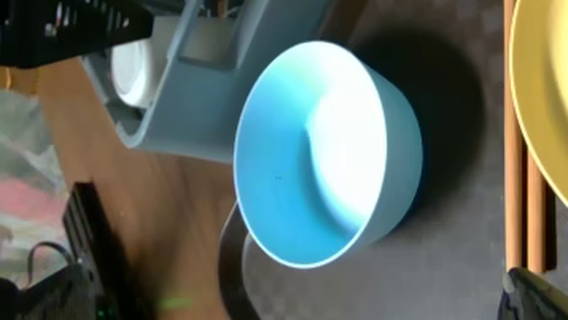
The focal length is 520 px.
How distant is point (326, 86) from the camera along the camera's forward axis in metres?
0.312

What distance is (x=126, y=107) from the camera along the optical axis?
36.7 centimetres

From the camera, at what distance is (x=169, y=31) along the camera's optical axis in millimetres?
322

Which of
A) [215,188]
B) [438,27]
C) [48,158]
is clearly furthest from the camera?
[48,158]

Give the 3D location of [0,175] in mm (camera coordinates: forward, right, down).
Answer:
(1031, -562, 31)

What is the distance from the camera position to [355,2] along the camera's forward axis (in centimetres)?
31.3

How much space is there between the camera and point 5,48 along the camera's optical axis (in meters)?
0.252

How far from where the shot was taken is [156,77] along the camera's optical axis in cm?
31.0

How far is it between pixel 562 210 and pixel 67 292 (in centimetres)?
20.1

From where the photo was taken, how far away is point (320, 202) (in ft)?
1.066

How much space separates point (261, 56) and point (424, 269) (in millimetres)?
155

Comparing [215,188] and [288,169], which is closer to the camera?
[288,169]

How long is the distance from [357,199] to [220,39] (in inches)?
4.96

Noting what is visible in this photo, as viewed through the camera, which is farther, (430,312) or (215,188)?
(215,188)

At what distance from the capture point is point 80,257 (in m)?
0.582

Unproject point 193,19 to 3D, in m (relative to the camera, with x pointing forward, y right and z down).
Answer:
(0.284, -0.050, -0.078)

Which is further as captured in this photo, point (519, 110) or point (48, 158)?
point (48, 158)

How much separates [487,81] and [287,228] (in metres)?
0.139

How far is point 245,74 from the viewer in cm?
32.0

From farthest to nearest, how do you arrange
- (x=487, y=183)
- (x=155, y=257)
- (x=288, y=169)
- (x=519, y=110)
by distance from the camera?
(x=155, y=257) → (x=288, y=169) → (x=487, y=183) → (x=519, y=110)

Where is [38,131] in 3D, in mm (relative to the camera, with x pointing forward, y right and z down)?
(1015, -481, -57)

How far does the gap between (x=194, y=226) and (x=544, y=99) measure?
0.311m

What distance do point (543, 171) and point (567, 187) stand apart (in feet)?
0.034
